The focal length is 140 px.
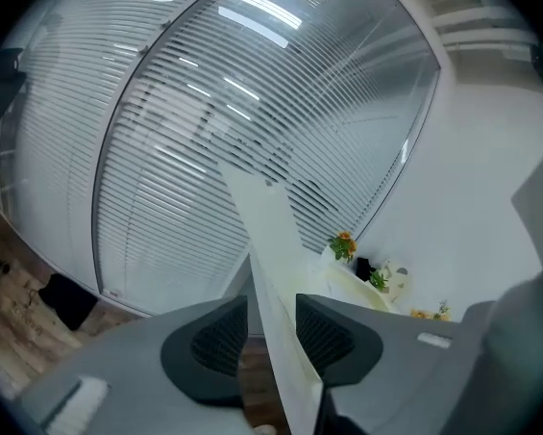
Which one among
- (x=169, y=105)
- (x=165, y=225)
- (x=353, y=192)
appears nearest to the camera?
(x=169, y=105)

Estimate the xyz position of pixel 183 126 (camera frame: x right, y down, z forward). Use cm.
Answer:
(-25.0, -26.0, 34.0)

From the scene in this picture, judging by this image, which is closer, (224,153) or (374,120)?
(224,153)

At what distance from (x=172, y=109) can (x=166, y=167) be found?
0.171 metres

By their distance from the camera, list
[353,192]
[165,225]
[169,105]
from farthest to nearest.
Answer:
[353,192]
[165,225]
[169,105]

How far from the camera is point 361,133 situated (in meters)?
0.493

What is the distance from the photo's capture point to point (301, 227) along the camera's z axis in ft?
1.918

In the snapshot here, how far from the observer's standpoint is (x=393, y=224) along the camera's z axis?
0.691 metres

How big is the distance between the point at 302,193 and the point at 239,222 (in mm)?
251

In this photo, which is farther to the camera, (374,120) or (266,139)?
(374,120)

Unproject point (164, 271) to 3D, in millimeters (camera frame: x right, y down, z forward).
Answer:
(-422, 210, 476)

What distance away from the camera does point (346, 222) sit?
0.651m

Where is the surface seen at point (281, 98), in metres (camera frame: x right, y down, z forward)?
(0.028, -0.368, 0.379)

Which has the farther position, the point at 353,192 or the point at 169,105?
the point at 353,192

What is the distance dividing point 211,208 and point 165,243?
0.218 meters

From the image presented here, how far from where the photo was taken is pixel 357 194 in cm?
60.7

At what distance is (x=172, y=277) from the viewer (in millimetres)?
494

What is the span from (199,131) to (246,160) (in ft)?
0.534

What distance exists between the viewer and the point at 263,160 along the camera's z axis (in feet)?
1.465

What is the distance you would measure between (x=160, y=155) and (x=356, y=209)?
79.9 cm

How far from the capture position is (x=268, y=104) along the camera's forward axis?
0.379 m

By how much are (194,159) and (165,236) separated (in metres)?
0.278

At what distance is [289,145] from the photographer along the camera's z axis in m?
0.449
